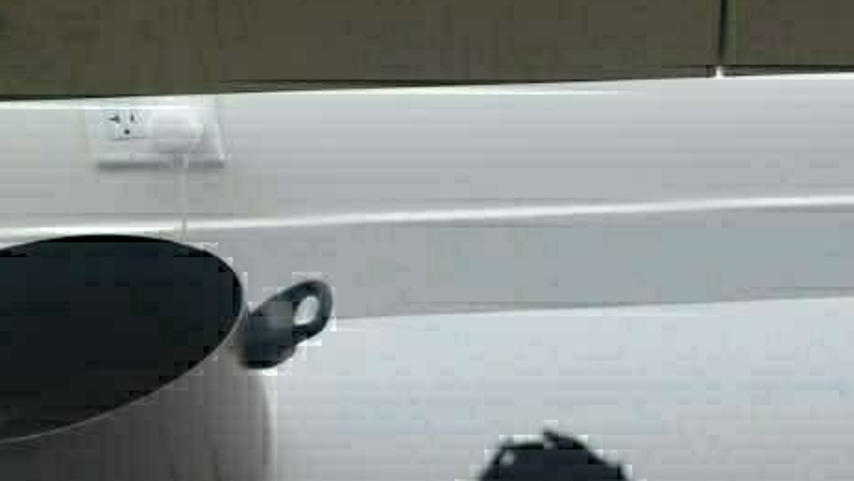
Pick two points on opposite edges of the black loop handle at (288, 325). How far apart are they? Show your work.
Physical size ≈ 3.5 cm
Edge pixels: (266, 300), (301, 341)
Size in the image = sqrt((301 - 266)^2 + (341 - 300)^2) = 54 px
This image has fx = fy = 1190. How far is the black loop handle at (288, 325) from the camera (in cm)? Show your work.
Distance from the camera = focal length * physical size / size in the image = 1190 * 3.5 / 54 = 77.1 cm
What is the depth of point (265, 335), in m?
0.740
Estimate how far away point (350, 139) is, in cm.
90.8
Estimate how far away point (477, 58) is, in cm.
54.7
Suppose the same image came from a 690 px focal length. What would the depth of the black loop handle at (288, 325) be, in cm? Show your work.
Distance from the camera = focal length * physical size / size in the image = 690 * 3.5 / 54 = 44.7 cm
